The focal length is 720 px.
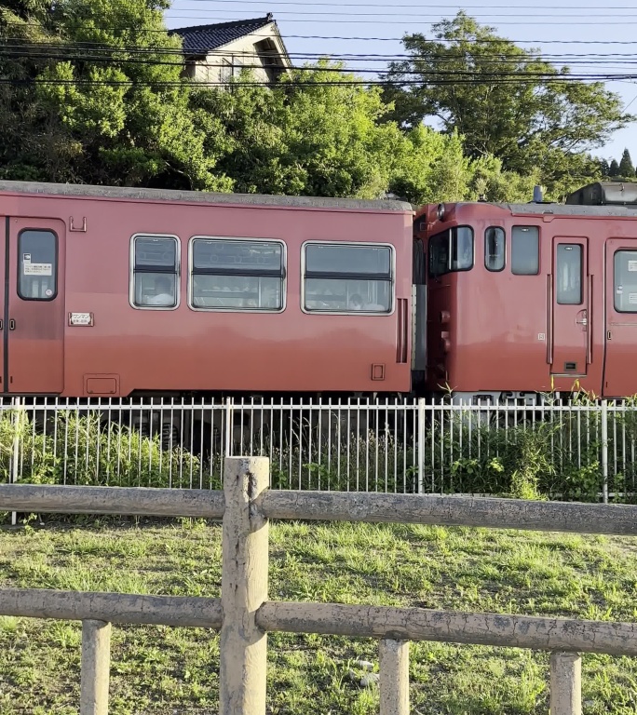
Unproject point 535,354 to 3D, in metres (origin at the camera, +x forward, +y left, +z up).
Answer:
(9.66, -2.90, 0.04)

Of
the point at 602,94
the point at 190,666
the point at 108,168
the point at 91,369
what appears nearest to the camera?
the point at 190,666

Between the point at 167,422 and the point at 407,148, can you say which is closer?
the point at 167,422

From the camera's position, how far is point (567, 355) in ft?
31.8

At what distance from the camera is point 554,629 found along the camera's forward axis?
256 centimetres

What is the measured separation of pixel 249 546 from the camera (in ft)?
8.75

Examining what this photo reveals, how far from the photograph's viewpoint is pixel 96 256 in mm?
8742

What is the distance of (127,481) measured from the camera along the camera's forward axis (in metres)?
7.96

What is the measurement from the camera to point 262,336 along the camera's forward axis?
29.7ft

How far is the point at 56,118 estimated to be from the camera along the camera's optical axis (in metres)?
20.1

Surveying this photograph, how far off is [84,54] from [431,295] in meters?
14.5

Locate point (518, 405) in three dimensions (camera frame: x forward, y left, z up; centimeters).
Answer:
(946, -261, -63)

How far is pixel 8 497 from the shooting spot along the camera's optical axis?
113 inches

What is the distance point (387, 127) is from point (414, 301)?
1805 cm

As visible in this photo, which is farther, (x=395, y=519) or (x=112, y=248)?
(x=112, y=248)

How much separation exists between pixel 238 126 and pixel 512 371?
49.1 ft

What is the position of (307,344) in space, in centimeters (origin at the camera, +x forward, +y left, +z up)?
(914, 14, 16)

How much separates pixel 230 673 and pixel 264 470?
76cm

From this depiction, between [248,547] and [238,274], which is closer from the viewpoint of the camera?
[248,547]

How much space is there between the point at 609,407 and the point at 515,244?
2565 millimetres

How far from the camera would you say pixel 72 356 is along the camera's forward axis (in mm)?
8656

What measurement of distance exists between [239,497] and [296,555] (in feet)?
12.1

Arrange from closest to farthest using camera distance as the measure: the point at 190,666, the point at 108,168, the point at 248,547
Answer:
1. the point at 248,547
2. the point at 190,666
3. the point at 108,168
